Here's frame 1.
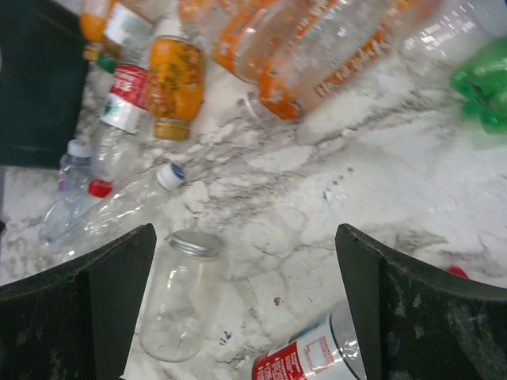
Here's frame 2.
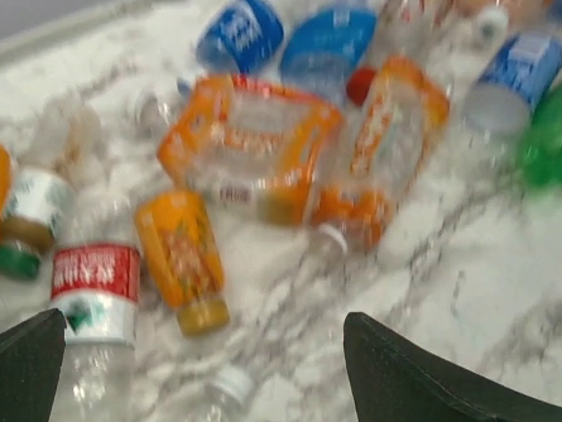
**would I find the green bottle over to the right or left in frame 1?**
right

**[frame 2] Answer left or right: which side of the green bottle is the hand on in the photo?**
left

